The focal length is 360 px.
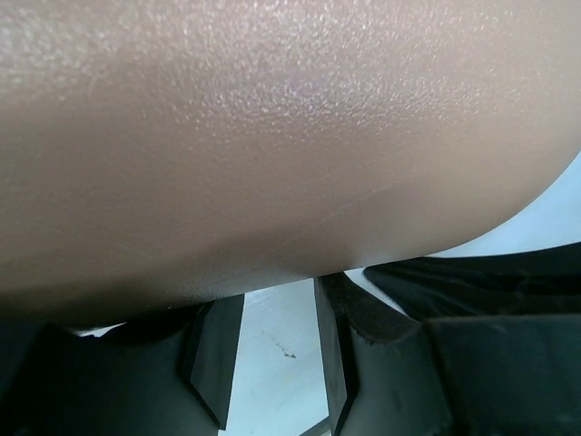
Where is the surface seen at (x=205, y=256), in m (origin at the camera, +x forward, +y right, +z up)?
(0.071, -0.018, -0.007)

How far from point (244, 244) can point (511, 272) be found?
16.6 cm

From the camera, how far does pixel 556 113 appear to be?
76 mm

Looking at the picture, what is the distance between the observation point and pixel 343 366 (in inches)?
2.80

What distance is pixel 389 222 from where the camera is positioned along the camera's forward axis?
0.085 m

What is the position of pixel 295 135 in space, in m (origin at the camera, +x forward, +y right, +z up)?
(0.058, 0.000, 0.014)

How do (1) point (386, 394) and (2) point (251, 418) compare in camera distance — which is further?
(2) point (251, 418)

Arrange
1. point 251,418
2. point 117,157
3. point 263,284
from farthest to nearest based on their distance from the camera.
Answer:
1. point 251,418
2. point 263,284
3. point 117,157

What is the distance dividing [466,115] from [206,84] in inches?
1.96

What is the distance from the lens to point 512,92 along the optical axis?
0.068 meters

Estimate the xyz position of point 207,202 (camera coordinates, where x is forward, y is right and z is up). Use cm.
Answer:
(6.2, -1.5, 0.3)

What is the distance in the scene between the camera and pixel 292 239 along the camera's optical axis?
0.253ft

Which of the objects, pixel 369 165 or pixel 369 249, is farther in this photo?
pixel 369 249

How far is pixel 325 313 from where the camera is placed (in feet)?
0.339

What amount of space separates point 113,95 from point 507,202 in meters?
0.096

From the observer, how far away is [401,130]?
0.065 meters

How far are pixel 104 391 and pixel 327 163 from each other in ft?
0.161

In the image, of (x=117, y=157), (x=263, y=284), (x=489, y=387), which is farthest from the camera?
(x=263, y=284)

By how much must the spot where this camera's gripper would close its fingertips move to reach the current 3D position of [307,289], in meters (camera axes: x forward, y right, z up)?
(0.161, 0.018, -0.045)

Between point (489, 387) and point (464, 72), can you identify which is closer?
point (489, 387)

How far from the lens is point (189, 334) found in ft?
0.243

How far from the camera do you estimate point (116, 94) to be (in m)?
0.045

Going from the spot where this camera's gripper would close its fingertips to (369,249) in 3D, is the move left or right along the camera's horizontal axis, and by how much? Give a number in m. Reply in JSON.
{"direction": "right", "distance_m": 0.025}

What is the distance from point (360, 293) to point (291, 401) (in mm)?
249

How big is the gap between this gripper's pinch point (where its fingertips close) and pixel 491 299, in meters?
0.114

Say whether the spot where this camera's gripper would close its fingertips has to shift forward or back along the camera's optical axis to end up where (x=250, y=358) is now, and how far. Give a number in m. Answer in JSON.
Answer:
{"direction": "forward", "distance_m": 0.141}

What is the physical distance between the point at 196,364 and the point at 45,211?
0.043 metres
